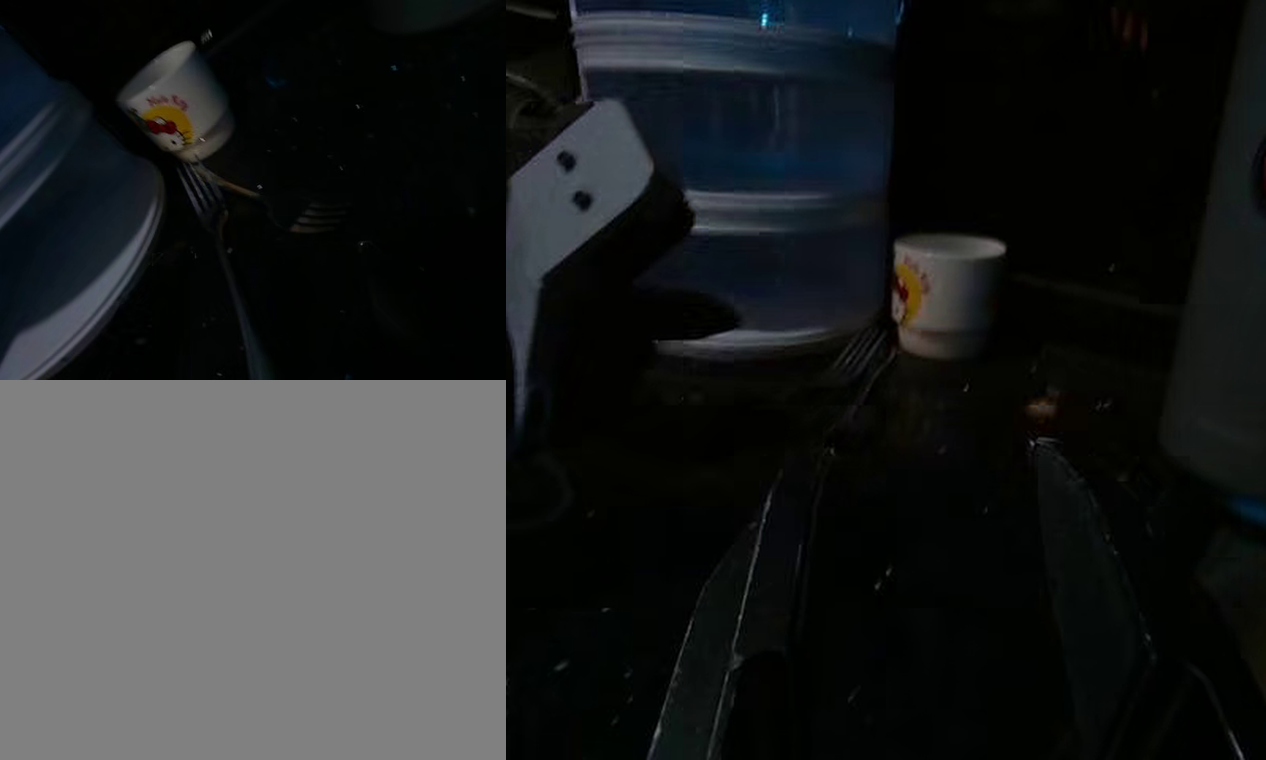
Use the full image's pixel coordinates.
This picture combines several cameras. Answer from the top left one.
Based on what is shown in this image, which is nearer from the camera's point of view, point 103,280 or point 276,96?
point 103,280

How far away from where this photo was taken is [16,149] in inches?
6.17

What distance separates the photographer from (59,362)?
21.2 cm

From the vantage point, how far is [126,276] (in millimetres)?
226

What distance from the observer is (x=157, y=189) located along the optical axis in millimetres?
265

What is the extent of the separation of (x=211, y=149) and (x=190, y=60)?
71 mm

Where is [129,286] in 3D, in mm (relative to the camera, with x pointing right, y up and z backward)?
(-90, -70, -227)

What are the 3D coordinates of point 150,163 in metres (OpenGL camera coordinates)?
(-0.095, 0.023, -0.289)

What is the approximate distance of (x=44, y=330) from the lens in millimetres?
221

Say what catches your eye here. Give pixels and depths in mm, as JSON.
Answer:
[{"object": "cup", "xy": [178, 98], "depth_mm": 244}]

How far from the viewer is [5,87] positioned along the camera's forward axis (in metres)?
0.230

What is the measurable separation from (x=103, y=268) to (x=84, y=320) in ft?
0.118

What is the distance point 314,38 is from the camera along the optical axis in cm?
31.6

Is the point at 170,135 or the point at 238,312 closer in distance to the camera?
the point at 238,312

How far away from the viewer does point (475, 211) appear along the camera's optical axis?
152mm

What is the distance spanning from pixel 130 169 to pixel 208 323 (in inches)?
6.59

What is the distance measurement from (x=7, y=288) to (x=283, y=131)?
24.1 cm

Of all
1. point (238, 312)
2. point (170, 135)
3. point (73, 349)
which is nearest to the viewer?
point (238, 312)
